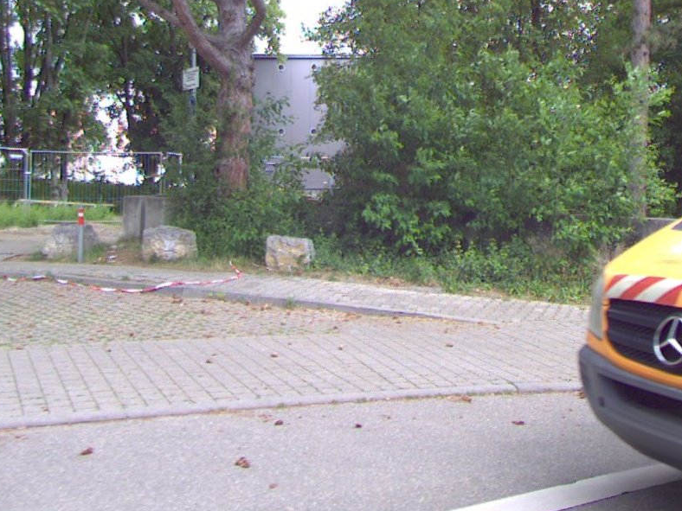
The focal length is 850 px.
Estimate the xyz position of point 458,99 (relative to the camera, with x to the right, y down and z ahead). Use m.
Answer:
(1.81, -2.35, 13.11)

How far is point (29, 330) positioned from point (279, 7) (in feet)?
111

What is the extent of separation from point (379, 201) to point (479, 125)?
1.85 m

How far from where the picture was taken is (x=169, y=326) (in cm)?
852

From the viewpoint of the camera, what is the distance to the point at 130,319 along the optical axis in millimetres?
8936

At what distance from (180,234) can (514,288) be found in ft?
17.1

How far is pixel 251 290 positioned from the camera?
10.6 m

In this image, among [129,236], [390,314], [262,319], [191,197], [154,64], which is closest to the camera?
[262,319]

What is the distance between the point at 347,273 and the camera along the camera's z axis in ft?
39.5

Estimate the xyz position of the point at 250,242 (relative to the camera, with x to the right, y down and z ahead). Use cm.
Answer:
(-140, -21, 1309)

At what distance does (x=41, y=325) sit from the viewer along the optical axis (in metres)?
8.34

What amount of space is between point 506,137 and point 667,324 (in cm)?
857

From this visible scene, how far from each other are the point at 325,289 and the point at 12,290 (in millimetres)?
3780

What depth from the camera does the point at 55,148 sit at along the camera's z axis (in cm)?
3017

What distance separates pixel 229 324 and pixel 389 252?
15.7 ft

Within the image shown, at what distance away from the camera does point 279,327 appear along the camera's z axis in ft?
28.3

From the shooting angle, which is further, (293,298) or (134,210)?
(134,210)

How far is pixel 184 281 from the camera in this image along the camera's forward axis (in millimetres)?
10832

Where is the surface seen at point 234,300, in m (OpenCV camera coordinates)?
(-1.27, 0.51, 10.26)

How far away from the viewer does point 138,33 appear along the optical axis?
39170 mm

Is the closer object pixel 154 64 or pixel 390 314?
pixel 390 314

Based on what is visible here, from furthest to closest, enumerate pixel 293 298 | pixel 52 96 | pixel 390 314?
pixel 52 96 → pixel 293 298 → pixel 390 314
